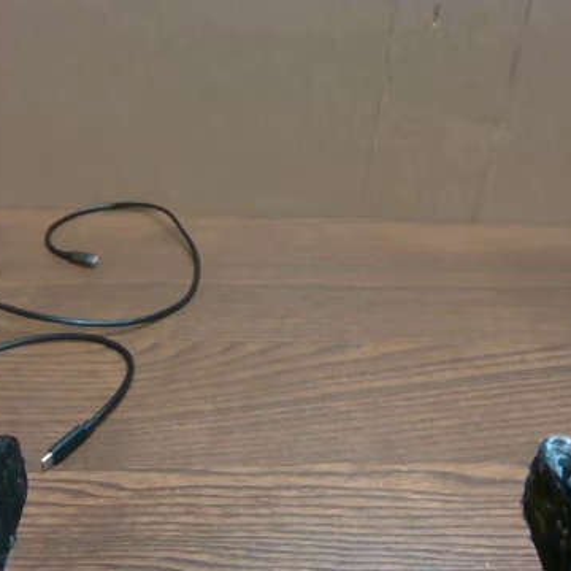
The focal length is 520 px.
How far off are the gripper fingertips from the small plug located at (81,259)?
1. 17.5 inches
2. 11.6 inches
Answer:
1.
